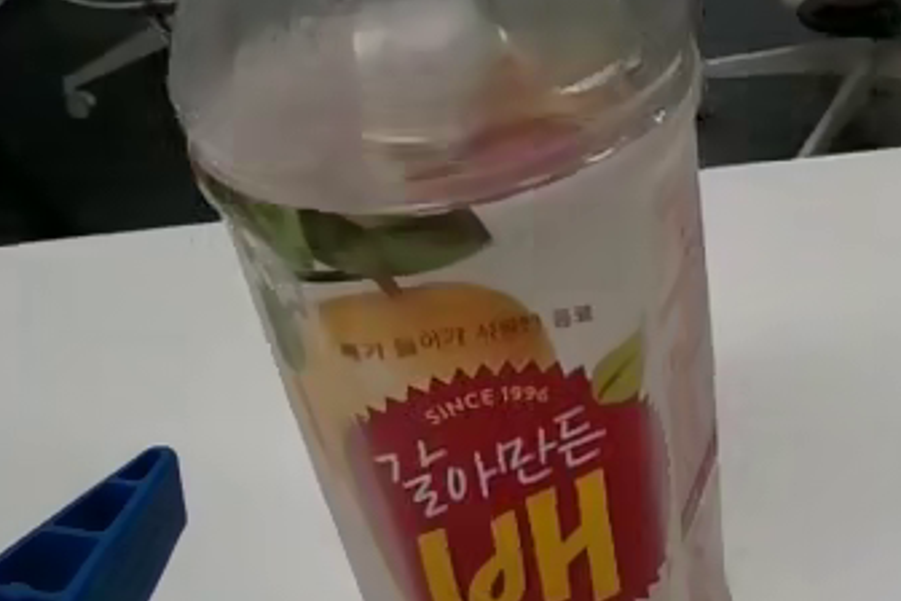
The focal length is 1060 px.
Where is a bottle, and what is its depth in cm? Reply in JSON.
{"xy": [443, 111], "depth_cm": 11.1}
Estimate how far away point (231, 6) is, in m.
0.116
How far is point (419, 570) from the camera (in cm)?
14.8
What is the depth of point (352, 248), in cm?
11.7
